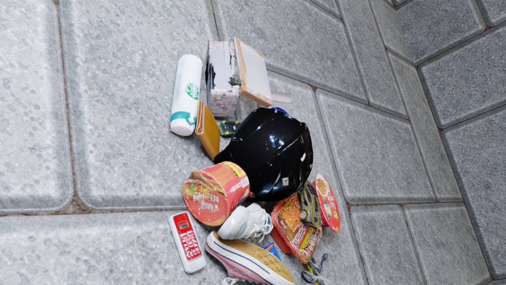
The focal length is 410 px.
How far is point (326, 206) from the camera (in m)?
1.293
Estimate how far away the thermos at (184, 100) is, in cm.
106.3
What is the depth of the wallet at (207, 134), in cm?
106.9
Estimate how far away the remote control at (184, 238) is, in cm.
93.6
